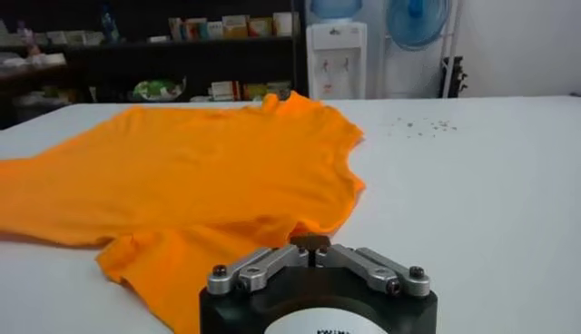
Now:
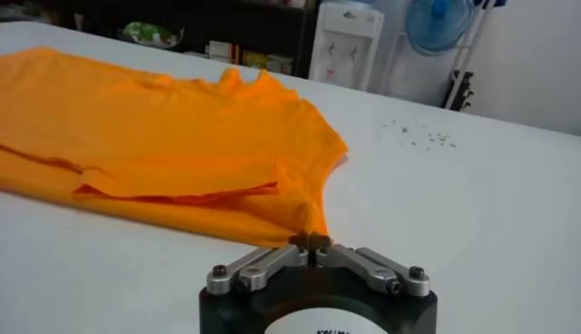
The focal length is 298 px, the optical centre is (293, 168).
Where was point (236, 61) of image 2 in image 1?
[238, 96]
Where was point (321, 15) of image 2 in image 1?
[309, 38]
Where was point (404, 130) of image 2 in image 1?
[408, 125]
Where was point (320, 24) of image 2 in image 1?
[310, 45]
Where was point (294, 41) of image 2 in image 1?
[288, 66]
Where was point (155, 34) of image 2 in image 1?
[162, 89]
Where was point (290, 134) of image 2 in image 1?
[316, 149]
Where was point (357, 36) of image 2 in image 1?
[346, 49]
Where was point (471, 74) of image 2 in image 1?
[461, 58]
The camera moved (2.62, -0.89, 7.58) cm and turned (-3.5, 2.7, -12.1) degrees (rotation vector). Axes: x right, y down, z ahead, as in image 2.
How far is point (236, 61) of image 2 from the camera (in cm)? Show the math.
In image 1: (238, 96)
Lens distortion: small
With the camera's turn undone = (238, 96) rotated by (3.5, -2.7, 12.1) degrees = (241, 64)
Disparity in x = 241 − 236 = 5 px, too small to triangulate
Estimated depth ≈ 185.8 cm
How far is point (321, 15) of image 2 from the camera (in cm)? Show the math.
In image 1: (309, 38)
Lens distortion: small
With the camera's turn undone = (309, 38) rotated by (3.5, -2.7, 12.1) degrees = (325, 21)
Disparity in y = 21 − 15 = 6 px, too small to triangulate
Estimated depth ≈ 136.2 cm
